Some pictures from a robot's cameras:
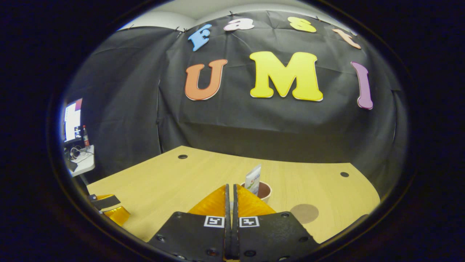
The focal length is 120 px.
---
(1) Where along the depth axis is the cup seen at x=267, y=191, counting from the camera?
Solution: 0.237 meters.
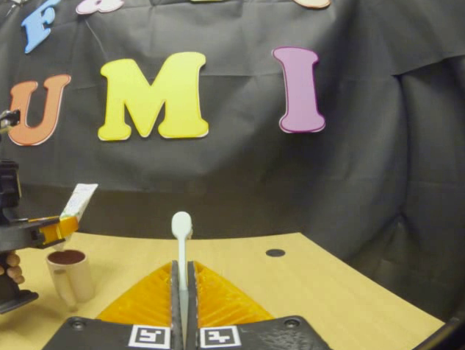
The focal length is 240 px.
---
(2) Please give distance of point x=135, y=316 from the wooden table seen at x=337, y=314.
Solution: 0.405 meters.
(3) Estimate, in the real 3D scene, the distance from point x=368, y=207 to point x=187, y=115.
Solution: 0.705 meters.
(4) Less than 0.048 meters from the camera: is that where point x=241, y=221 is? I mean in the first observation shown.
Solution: No.
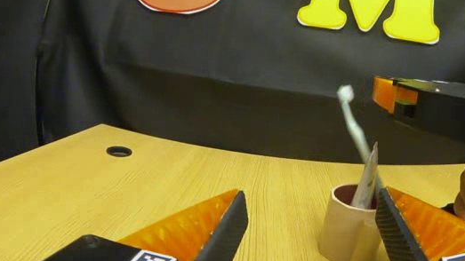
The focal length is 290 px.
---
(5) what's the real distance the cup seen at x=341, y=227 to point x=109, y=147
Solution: 0.489 meters.
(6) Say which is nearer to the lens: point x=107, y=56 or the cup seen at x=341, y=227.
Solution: The cup seen at x=341, y=227.
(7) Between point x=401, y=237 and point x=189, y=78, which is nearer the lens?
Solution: Point x=401, y=237.
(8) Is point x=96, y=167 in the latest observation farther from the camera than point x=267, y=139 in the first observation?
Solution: No.
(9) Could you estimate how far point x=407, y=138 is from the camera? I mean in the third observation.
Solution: 0.587 meters.
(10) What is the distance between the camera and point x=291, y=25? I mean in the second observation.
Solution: 0.673 meters.
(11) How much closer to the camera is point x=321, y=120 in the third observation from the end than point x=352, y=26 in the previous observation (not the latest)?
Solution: 0.226 meters.
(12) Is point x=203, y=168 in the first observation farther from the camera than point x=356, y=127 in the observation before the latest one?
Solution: No.
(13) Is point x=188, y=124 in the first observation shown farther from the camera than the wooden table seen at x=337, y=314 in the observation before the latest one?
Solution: Yes.
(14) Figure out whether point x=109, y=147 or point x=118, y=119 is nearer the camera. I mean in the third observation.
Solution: Point x=109, y=147.
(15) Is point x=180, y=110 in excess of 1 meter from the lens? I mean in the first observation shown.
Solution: No.
